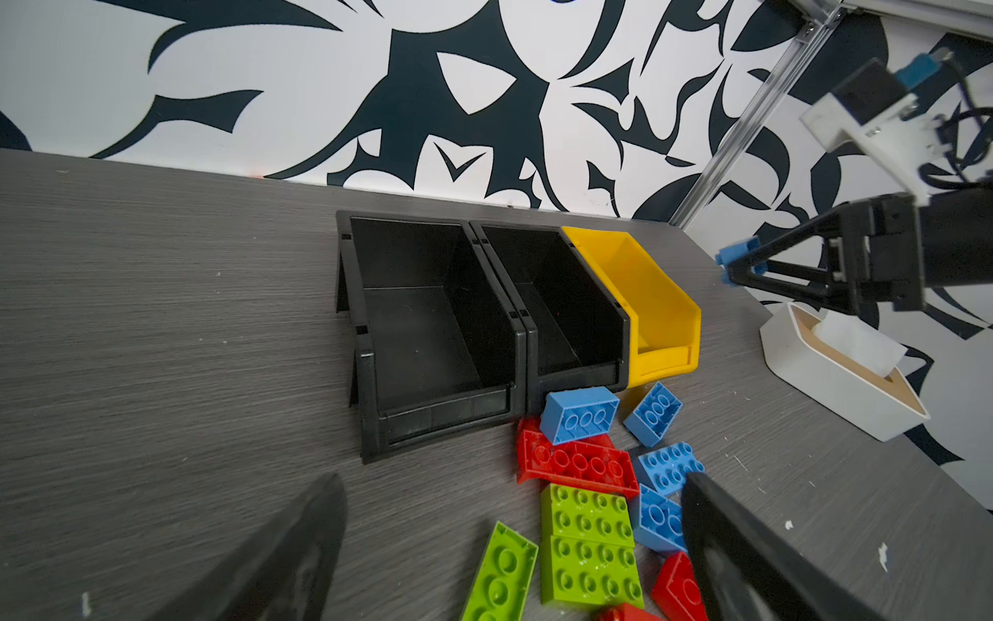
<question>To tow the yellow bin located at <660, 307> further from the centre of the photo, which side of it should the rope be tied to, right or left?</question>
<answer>right</answer>
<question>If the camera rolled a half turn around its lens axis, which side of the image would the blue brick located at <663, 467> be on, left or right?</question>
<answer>left</answer>
